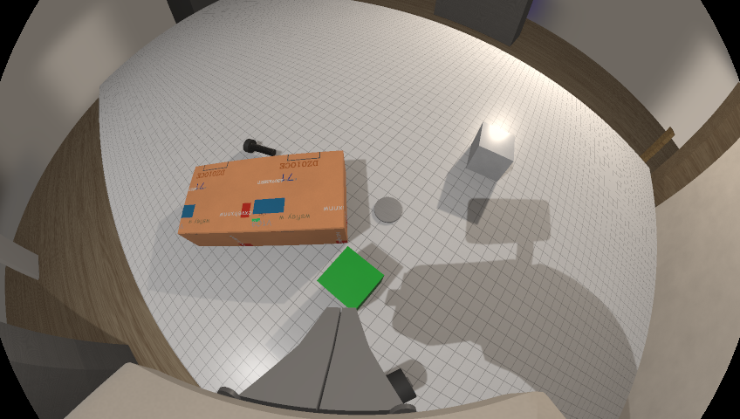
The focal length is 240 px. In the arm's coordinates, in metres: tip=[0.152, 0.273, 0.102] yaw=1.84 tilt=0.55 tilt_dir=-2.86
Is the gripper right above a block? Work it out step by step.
Block: at (351, 278)
Where the gripper would land: (351, 314)
Error right in the picture ≈ 0.001 m
Error up in the picture ≈ 0.024 m
Picture right, in the arm's axes = (cos(yaw), sin(yaw)) = (cos(1.84), sin(1.84)) = (-0.266, 0.964)
Picture up, in the arm's axes = (-sin(yaw), cos(yaw)) = (-0.964, -0.266)
Move = error right · picture right + error up · picture up = 0.001 · (-0.266, 0.964) + 0.024 · (-0.964, -0.266) = (-0.023, -0.005) m
Goal = tip + move = (0.152, 0.273) + (-0.023, -0.005) = (0.129, 0.268) m
Length of the move = √((-0.023)² + (-0.005)²) = 0.024 m
Lined up (within 0.02 m)? 0.024 ≥ 0.02, so no
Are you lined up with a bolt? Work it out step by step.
Bolt: at (253, 147)
Where the gripper would land: (351, 314)
Error right in the picture ≈ -0.109 m
Error up in the picture ≈ 0.159 m
Picture right, in the arm's axes = (cos(yaw), sin(yaw)) = (cos(1.84), sin(1.84)) = (-0.266, 0.964)
Picture up, in the arm's axes = (-sin(yaw), cos(yaw)) = (-0.964, -0.266)
Move = error right · picture right + error up · picture up = -0.109 · (-0.266, 0.964) + 0.159 · (-0.964, -0.266) = (-0.124, -0.147) m
Goal = tip + move = (0.152, 0.273) + (-0.124, -0.147) = (0.028, 0.126) m
Length of the move = √((-0.124)² + (-0.147)²) = 0.192 m
Lined up (within 0.02 m)? 0.192 ≥ 0.02, so no
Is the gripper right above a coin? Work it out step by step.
Coin: at (387, 209)
Where the gripper would land: (351, 314)
Error right in the picture ≈ 0.031 m
Error up in the picture ≈ 0.089 m
Picture right, in the arm's axes = (cos(yaw), sin(yaw)) = (cos(1.84), sin(1.84)) = (-0.266, 0.964)
Picture up, in the arm's axes = (-sin(yaw), cos(yaw)) = (-0.964, -0.266)
Move = error right · picture right + error up · picture up = 0.031 · (-0.266, 0.964) + 0.089 · (-0.964, -0.266) = (-0.094, 0.006) m
Goal = tip + move = (0.152, 0.273) + (-0.094, 0.006) = (0.058, 0.279) m
Length of the move = √((-0.094)² + 0.006²) = 0.094 m
Lined up (within 0.02 m)? 0.094 ≥ 0.02, so no
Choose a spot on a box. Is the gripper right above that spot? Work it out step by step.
Box: at (268, 202)
Where the gripper would land: (351, 314)
Error right in the picture ≈ -0.065 m
Error up in the picture ≈ 0.080 m
Picture right, in the arm's axes = (cos(yaw), sin(yaw)) = (cos(1.84), sin(1.84)) = (-0.266, 0.964)
Picture up, in the arm's axes = (-sin(yaw), cos(yaw)) = (-0.964, -0.266)
Move = error right · picture right + error up · picture up = -0.065 · (-0.266, 0.964) + 0.080 · (-0.964, -0.266) = (-0.060, -0.084) m
Goal = tip + move = (0.152, 0.273) + (-0.060, -0.084) = (0.092, 0.189) m
Length of the move = √((-0.060)² + (-0.084)²) = 0.103 m
Lined up (within 0.02 m)? 0.103 ≥ 0.02, so no
